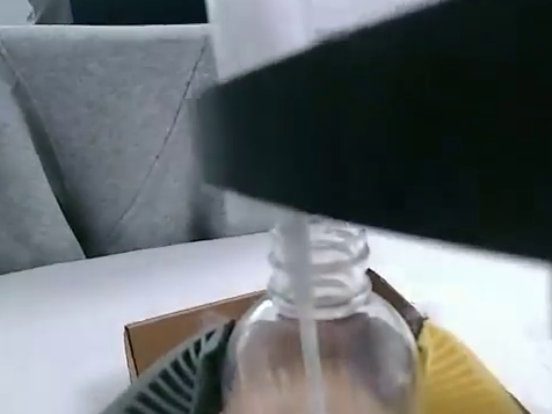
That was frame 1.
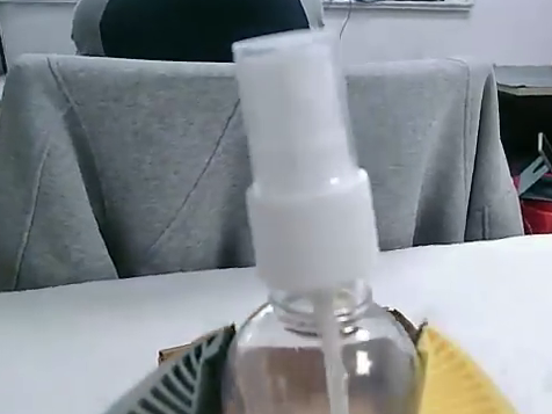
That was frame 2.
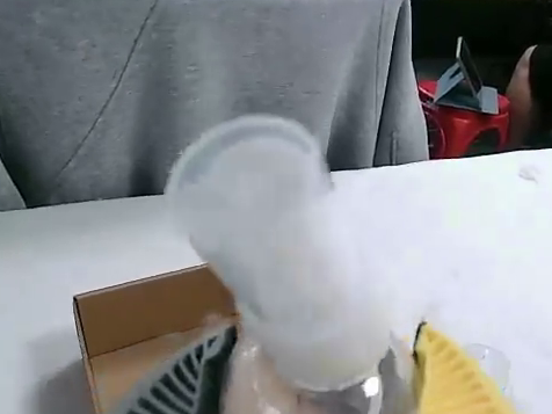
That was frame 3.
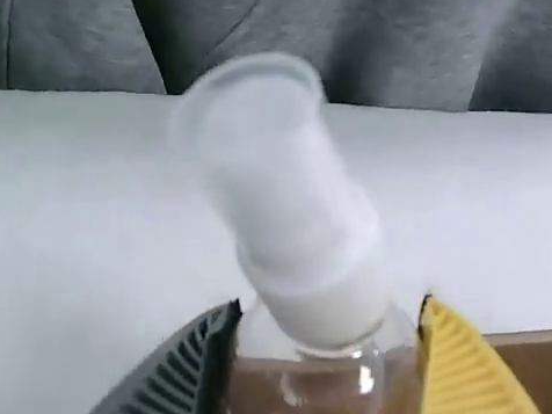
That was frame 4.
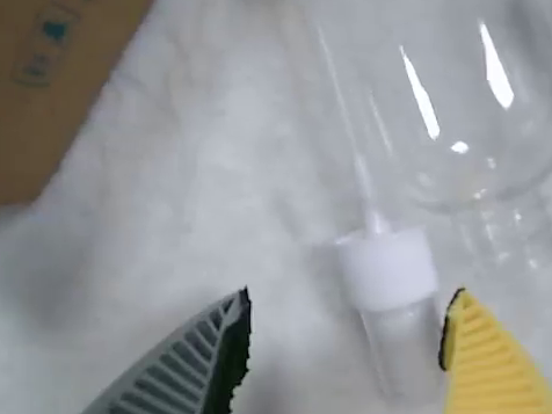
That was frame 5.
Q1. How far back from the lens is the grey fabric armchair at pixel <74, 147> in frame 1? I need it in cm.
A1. 49

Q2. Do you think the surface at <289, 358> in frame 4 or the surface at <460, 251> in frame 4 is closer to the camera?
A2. surface at <289, 358> in frame 4

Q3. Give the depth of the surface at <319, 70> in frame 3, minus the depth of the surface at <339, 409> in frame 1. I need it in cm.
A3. 44

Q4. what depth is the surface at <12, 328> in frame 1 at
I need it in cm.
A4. 38

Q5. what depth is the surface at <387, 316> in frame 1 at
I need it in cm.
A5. 11

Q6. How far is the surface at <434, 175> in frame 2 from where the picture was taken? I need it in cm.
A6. 62

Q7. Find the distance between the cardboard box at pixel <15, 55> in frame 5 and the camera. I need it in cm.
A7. 11

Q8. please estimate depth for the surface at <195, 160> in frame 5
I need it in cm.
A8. 14

